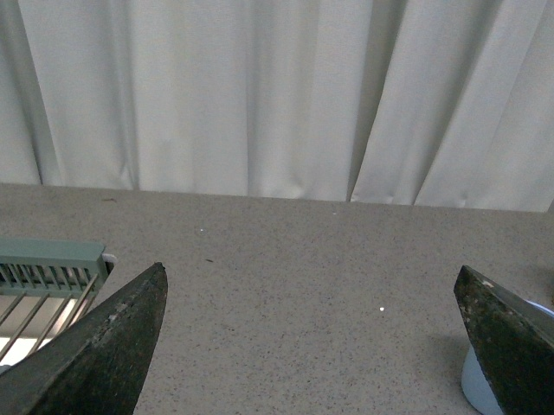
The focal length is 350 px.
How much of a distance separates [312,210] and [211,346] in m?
0.324

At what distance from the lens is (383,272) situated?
0.511 meters

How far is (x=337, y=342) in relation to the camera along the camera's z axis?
1.334 ft

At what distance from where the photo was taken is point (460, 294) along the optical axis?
0.320 ft

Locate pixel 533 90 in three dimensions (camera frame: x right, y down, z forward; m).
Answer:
(0.414, -0.197, 0.550)

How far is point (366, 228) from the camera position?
23.74 inches

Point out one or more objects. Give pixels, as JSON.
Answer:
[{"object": "pale green slatted rack", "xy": [43, 258]}]

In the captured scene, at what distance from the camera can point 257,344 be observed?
39.8 cm

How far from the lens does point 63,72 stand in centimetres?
54.8

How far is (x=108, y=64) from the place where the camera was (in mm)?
557

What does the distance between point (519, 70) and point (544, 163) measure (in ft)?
0.630

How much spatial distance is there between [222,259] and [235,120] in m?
0.240

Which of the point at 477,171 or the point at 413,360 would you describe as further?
the point at 477,171

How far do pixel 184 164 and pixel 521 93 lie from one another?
22.97 inches

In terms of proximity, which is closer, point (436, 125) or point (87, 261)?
point (87, 261)

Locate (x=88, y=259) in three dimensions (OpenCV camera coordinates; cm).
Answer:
(-26.9, 6.7, 49.2)

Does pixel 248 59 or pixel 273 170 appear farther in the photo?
pixel 273 170

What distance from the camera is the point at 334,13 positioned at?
49.9 centimetres
